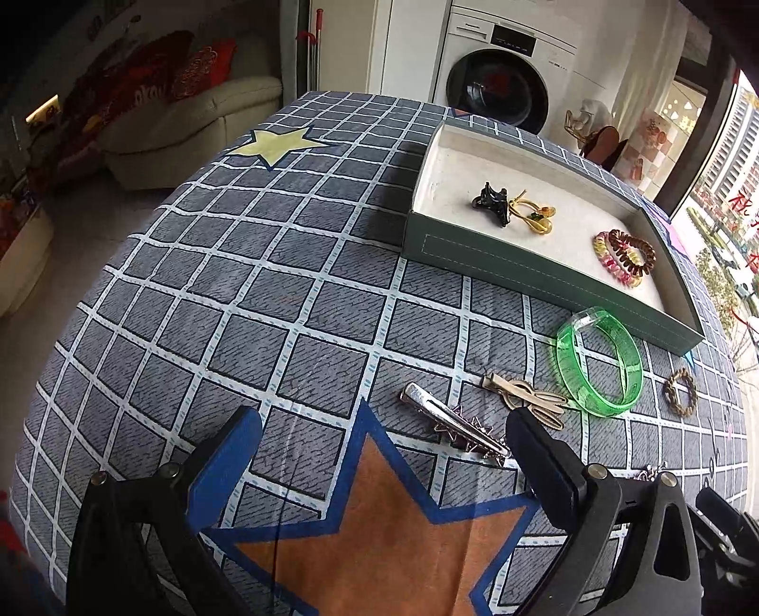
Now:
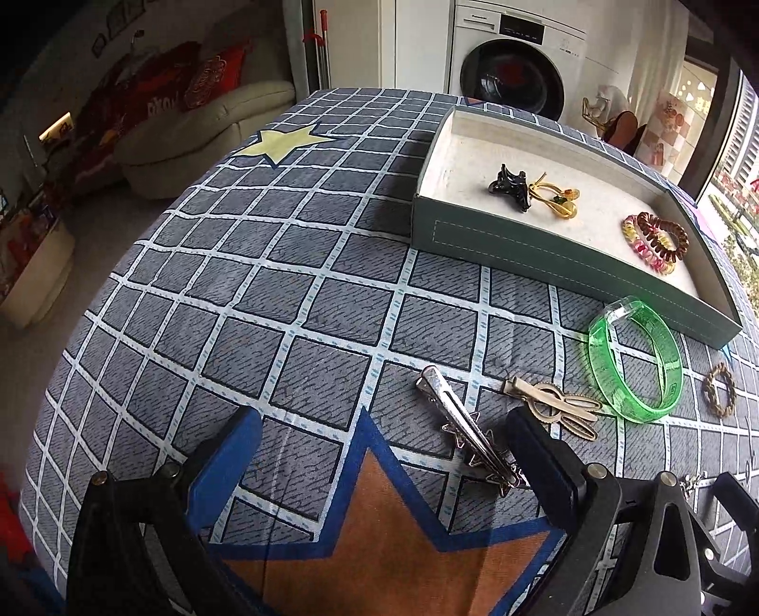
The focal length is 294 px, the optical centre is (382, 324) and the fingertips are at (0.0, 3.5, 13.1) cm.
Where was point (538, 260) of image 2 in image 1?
[514, 273]
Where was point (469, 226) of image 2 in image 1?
[455, 241]
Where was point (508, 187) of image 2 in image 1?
[490, 203]
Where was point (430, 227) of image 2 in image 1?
[421, 240]
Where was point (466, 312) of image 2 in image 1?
[450, 317]
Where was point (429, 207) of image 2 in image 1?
[421, 222]
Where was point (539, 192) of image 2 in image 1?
[518, 209]
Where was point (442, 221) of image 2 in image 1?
[432, 235]
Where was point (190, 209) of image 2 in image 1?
[187, 205]
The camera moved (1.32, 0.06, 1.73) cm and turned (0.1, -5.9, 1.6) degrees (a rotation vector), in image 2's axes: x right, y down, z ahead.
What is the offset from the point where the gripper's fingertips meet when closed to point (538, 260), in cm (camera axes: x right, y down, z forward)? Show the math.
In image 1: (514, 273)
Lens distortion: too large to triangulate
Estimated depth ≈ 14.0 cm
Right of the camera ≈ 8.4 cm
Down from the camera ≈ -3.4 cm
From the fingertips = (right, down, depth) − fingertips = (8.4, -3.4, 14.0) − (0.0, 3.5, 13.1) = (8.4, -6.9, 0.9) cm
Between the fingers? no
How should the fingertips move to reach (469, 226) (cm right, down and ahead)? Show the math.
In image 1: (455, 241)
Lens distortion: too large to triangulate
Estimated depth ≈ 13.8 cm
Right of the camera ≈ 4.4 cm
Down from the camera ≈ -5.0 cm
From the fingertips = (right, down, depth) − fingertips = (4.4, -5.0, 13.8) − (0.0, 3.5, 13.1) = (4.4, -8.5, 0.7) cm
Between the fingers? no
